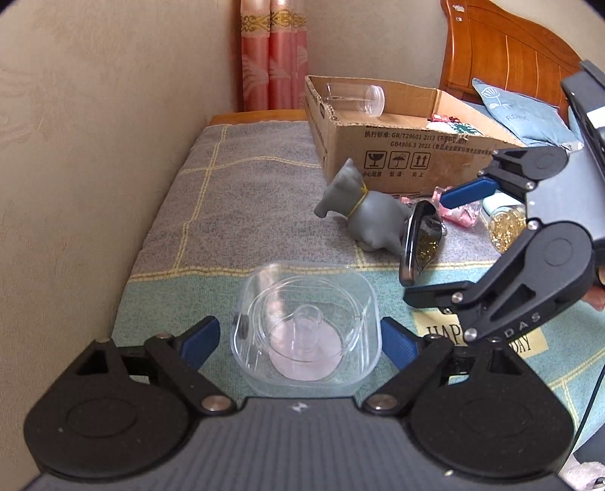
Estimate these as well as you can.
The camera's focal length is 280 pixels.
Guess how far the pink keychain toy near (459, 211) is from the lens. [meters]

0.239 meters

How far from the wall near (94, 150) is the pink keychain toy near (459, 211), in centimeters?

32.0 centimeters

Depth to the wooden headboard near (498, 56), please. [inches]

35.1 inches

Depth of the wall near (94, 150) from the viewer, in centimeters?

16.0 centimeters

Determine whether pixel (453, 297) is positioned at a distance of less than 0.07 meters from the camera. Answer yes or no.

no

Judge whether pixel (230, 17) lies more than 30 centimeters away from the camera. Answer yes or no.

yes

